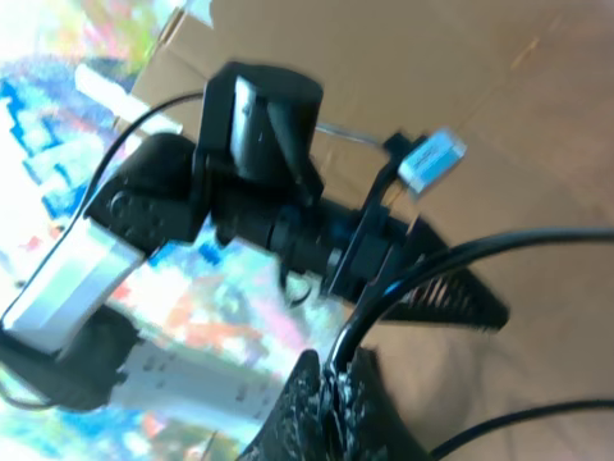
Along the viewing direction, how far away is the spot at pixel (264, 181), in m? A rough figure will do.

It's 0.26m away.

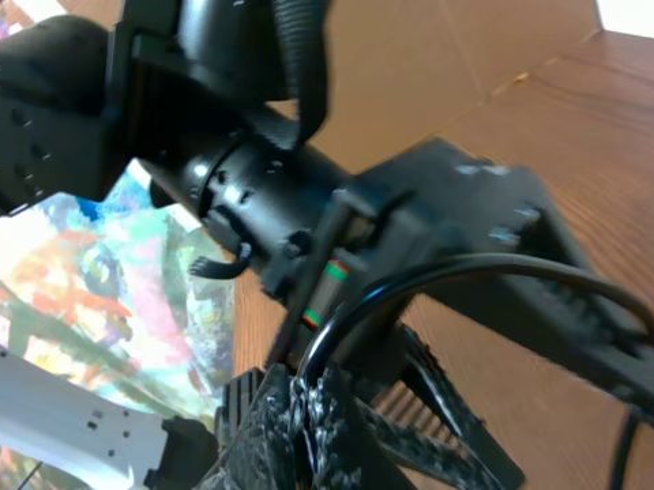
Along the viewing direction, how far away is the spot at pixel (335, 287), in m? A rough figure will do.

It's 0.13m away.

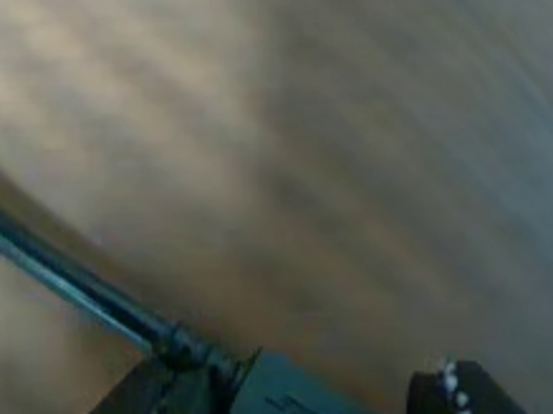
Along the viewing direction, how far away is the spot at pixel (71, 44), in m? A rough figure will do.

It's 0.11m away.

